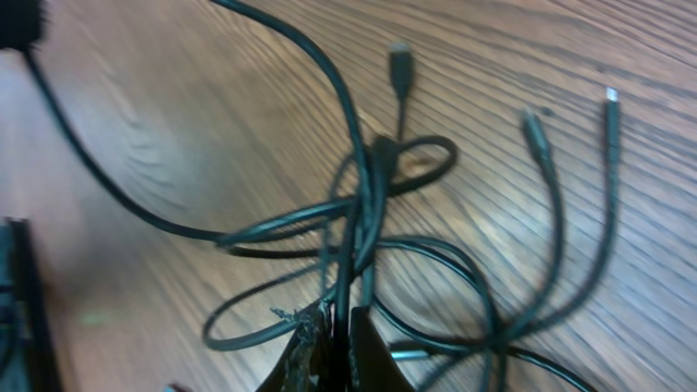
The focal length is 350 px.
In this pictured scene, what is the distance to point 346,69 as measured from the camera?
0.264m

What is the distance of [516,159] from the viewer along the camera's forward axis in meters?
0.197

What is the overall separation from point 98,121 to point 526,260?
1.514 ft

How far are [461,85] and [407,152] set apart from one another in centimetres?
5.3

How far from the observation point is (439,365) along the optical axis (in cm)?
18.9

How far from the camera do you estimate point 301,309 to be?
0.232 metres

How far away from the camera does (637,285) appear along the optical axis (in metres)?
0.160

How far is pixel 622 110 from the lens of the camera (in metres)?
0.179

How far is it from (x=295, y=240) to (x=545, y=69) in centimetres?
18.8

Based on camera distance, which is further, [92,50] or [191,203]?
[92,50]

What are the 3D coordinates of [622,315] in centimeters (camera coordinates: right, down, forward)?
(12.7, 5.6, 16.0)

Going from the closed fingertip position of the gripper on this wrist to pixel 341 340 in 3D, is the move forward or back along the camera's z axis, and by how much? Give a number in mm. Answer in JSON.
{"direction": "back", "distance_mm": 17}

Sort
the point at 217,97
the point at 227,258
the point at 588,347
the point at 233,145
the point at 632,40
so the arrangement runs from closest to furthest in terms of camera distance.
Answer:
the point at 588,347
the point at 632,40
the point at 227,258
the point at 233,145
the point at 217,97

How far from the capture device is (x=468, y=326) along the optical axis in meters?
0.188

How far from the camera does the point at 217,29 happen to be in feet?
1.144

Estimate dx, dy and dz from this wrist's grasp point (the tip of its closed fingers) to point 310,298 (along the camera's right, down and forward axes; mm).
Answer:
(-23, 35, 138)

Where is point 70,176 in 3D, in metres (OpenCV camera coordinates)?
(-0.321, -0.020, 0.409)

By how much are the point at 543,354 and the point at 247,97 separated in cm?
27.8

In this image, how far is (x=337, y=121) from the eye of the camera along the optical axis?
0.257 meters

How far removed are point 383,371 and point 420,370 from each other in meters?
0.153

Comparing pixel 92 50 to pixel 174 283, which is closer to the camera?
pixel 174 283

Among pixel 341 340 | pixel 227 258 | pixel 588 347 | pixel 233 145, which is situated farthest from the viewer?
pixel 233 145

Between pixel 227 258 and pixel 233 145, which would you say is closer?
pixel 227 258

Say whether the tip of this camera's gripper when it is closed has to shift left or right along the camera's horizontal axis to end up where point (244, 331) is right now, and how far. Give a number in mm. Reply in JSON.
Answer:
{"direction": "left", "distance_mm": 72}

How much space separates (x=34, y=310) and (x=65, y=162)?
0.563 ft

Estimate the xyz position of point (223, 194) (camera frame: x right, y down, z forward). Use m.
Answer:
(-0.100, 0.001, 0.291)

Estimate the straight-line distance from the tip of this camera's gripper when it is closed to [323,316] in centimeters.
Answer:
1.3
